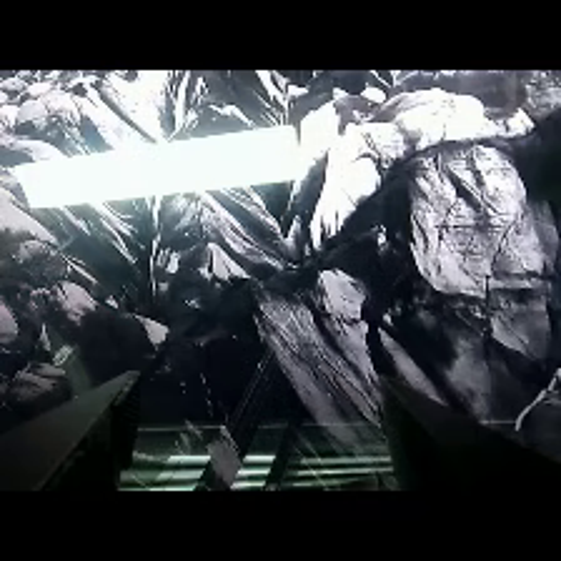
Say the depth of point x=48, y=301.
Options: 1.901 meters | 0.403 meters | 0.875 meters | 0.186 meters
0.403 meters

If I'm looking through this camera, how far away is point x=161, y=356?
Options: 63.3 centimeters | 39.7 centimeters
39.7 centimeters

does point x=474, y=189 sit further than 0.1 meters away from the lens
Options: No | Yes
Yes

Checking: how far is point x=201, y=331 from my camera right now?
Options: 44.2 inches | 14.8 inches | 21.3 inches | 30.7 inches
14.8 inches

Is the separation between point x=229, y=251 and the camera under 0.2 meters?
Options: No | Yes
No

